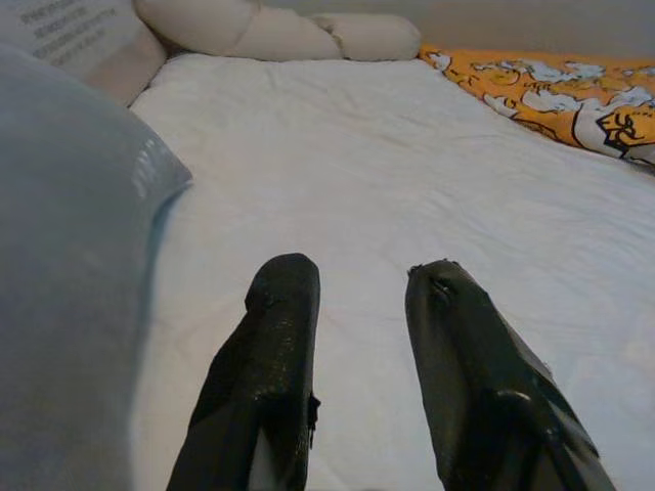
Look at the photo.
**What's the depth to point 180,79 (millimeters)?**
About 846 millimeters.

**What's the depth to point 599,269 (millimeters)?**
About 435 millimeters.

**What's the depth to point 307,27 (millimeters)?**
About 1057 millimeters.

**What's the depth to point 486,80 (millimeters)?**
About 985 millimeters.

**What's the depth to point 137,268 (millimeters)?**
About 326 millimeters.

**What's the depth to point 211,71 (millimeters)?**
About 904 millimeters.

